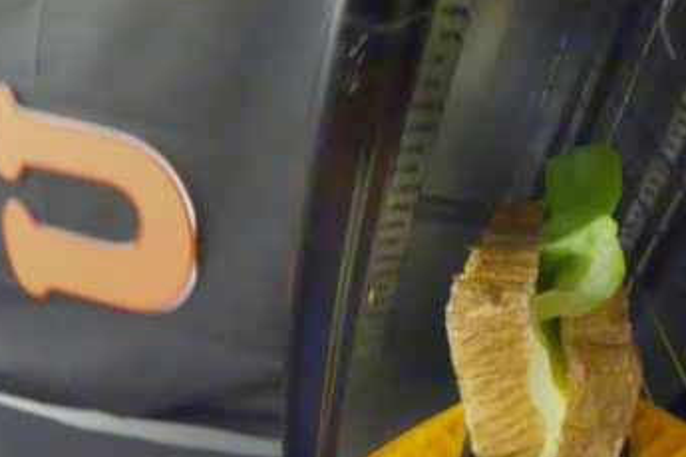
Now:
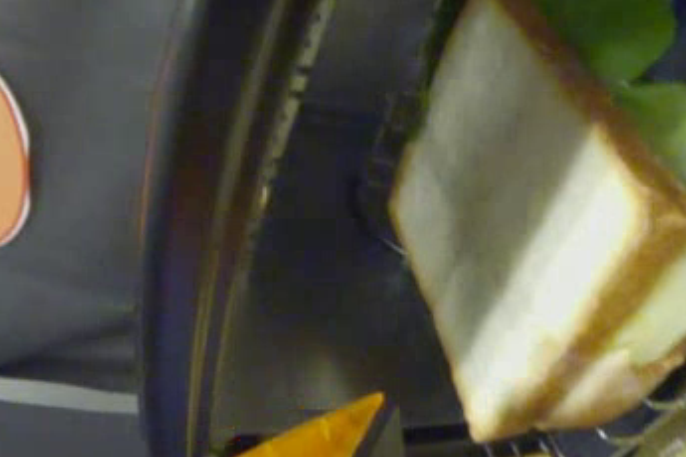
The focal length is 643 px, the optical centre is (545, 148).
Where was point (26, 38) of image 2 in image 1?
[191, 131]
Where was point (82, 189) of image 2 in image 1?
[243, 264]
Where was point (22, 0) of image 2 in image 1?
[185, 97]
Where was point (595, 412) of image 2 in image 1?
moved
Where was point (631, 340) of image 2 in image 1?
moved
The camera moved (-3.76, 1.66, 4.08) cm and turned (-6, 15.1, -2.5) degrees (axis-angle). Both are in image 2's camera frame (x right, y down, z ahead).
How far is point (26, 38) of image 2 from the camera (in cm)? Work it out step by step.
Same point in image 1: (191, 131)
Lens distortion: too large to triangulate
Estimated depth ≈ 40.6 cm
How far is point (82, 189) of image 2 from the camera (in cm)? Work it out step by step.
Same point in image 1: (243, 264)
Lens distortion: too large to triangulate
Estimated depth ≈ 49.8 cm
